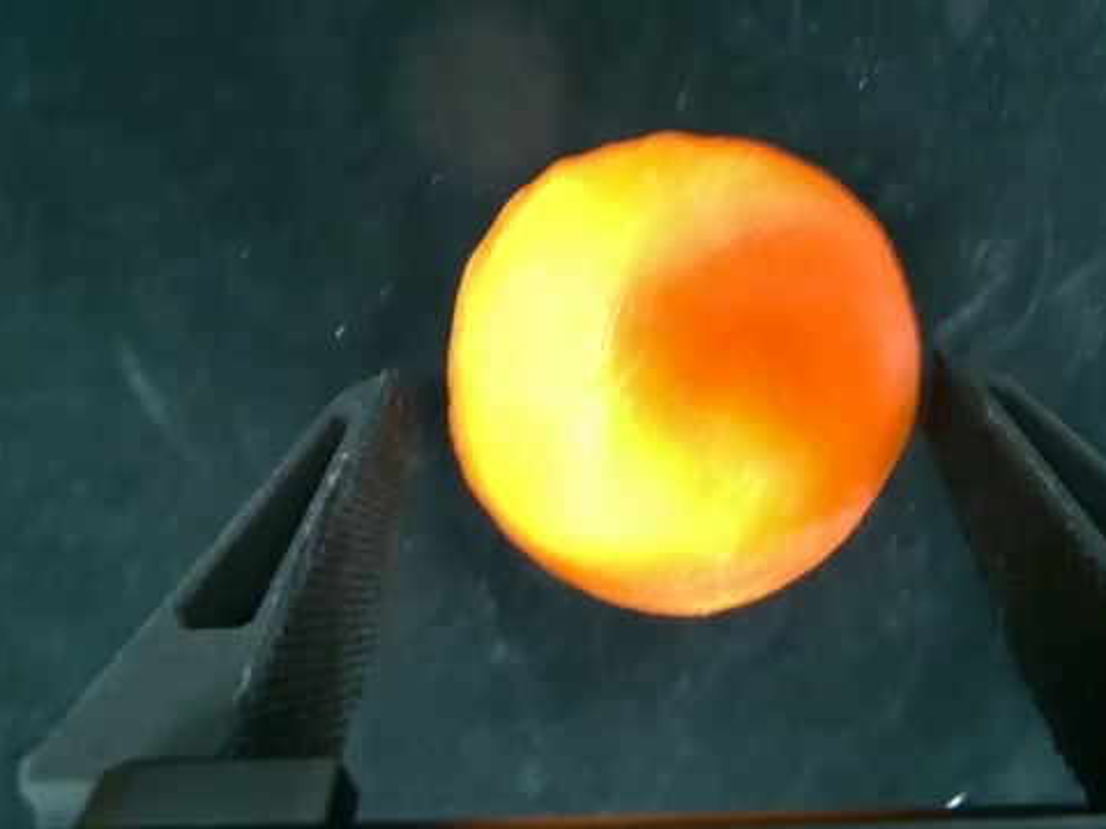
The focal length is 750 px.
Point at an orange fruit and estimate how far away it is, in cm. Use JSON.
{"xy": [683, 371], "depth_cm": 8.9}
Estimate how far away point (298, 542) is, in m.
0.089
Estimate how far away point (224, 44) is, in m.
0.119
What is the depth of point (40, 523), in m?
0.126
